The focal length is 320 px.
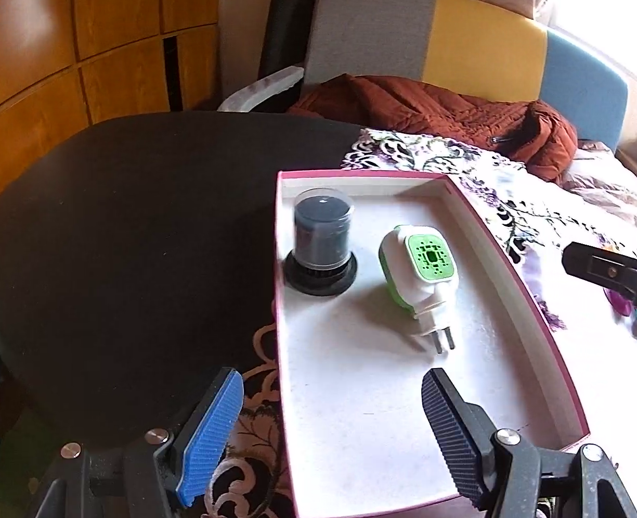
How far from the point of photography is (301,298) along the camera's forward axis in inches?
9.21

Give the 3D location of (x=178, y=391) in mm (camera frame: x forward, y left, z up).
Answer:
(180, 92, -83)

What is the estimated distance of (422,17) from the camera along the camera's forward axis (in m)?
0.728

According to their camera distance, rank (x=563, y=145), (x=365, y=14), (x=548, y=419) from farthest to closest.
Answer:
(x=365, y=14) > (x=563, y=145) > (x=548, y=419)

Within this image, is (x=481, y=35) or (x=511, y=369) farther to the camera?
(x=481, y=35)

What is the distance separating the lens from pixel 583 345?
0.205m

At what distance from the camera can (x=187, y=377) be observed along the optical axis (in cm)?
18.8

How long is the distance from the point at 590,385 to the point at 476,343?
0.121 meters

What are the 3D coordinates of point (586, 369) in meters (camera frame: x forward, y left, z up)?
(0.187, -0.226, -0.088)

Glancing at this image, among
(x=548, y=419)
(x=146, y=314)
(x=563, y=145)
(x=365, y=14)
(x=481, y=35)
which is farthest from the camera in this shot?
(x=365, y=14)

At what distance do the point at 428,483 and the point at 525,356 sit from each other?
0.125m

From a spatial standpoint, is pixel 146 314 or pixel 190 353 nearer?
pixel 190 353

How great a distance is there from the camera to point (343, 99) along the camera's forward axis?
29.78 inches

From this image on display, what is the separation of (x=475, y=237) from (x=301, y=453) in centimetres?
24.0

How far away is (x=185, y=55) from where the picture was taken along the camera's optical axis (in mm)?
937

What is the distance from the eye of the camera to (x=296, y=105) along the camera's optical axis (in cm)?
81.4

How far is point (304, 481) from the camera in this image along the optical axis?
5.56 inches

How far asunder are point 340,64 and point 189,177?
757 millimetres

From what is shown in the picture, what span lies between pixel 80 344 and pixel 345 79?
85.4 centimetres

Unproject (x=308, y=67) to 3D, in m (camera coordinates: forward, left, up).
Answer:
(0.911, 0.038, 0.626)

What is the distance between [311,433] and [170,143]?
46.4 centimetres

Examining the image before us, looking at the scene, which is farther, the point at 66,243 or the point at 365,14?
the point at 365,14

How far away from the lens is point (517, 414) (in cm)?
16.6
